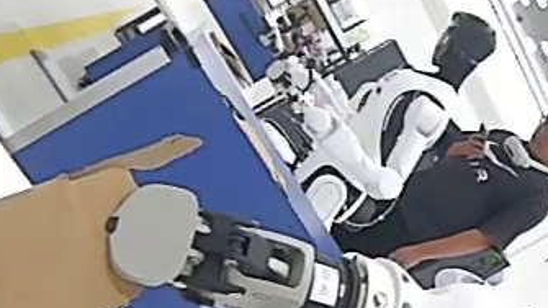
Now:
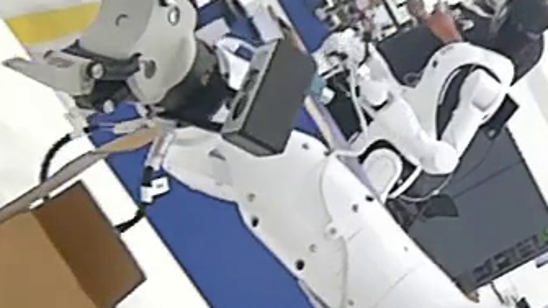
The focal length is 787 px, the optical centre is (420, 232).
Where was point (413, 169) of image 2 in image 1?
[358, 195]
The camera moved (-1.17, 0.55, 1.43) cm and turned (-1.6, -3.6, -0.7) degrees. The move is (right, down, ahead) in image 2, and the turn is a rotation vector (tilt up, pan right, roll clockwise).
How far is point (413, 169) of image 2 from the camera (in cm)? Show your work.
Match in image 1: (358, 195)
Lens distortion: small
Without the rotation = (358, 195) rotated by (1.6, 3.6, 0.7) degrees = (408, 173)
Disparity in x = 408 - 413 = -5 px, too small to triangulate
Depth by eye ≈ 280.1 cm
